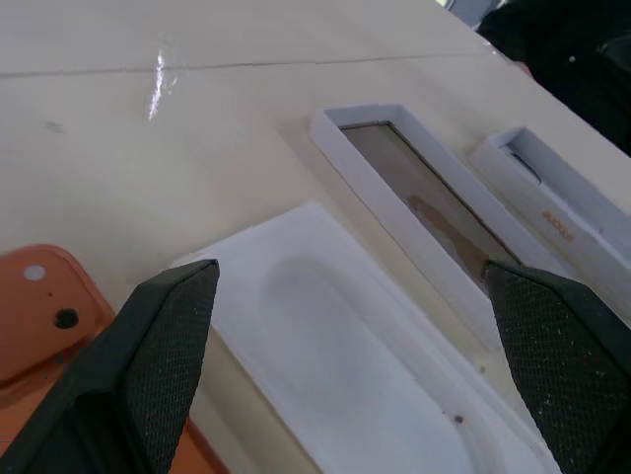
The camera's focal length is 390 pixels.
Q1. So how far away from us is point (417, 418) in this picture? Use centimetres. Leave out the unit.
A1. 15.9

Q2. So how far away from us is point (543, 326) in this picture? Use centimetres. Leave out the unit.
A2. 7.8

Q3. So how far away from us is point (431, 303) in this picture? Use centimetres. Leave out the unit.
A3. 20.9

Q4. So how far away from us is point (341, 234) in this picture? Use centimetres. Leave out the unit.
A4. 20.8

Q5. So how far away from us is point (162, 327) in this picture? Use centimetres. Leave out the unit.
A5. 6.9

